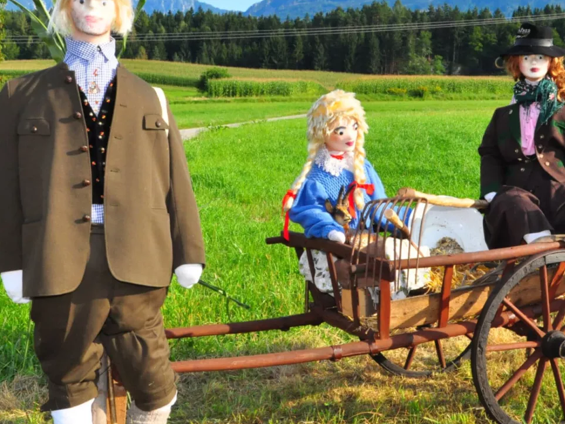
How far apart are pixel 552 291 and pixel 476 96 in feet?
172

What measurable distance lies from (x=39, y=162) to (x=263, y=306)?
9.19ft

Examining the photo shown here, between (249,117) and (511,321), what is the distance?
102 ft

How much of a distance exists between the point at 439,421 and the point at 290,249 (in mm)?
3371

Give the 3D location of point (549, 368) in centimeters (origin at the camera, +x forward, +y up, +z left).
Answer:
(455, -94, -160)

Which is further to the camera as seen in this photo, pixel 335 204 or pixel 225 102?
pixel 225 102

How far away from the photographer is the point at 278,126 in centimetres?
2625

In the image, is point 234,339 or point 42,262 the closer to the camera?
point 42,262

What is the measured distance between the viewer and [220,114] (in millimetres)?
36385

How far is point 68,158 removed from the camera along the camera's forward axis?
2727 millimetres

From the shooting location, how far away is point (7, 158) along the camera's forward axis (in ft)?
9.01

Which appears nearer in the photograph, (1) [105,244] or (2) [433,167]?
(1) [105,244]

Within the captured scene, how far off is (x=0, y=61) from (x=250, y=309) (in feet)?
67.1

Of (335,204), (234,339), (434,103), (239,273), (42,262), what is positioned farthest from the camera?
(434,103)

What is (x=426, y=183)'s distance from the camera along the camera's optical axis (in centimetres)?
1148

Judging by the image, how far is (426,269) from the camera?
359 centimetres

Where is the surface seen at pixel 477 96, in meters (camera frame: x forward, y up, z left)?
(53.49, 8.11, -13.69)

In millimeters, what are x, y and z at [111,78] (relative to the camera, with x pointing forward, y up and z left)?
(2915, 497, 639)

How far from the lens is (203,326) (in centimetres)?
352

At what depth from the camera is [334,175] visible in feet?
12.0

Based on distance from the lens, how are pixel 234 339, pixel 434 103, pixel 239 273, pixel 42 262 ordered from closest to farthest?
pixel 42 262 < pixel 234 339 < pixel 239 273 < pixel 434 103

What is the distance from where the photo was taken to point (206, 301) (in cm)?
533

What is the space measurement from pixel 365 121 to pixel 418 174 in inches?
358
